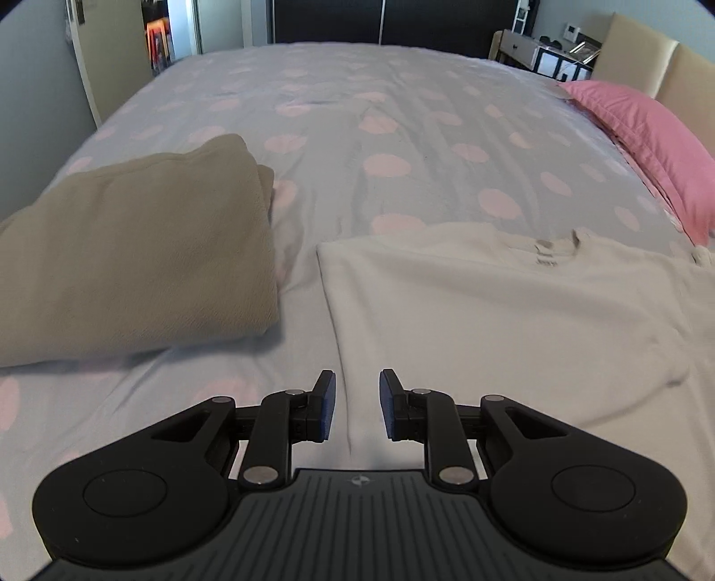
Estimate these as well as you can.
depth reading for the white T-shirt at x=514, y=304 (cm): 35.4
larger camera distance the folded beige garment at x=134, y=264 or the surface at x=296, y=53: surface at x=296, y=53
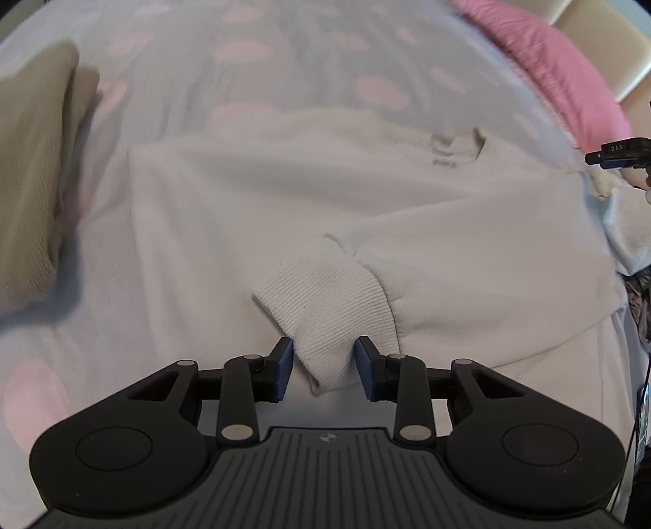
depth reading for the ribbed cuff at x=326, y=301 (cm): 16.9
larger camera distance the surface at x=412, y=245 or the surface at x=107, y=259: surface at x=412, y=245
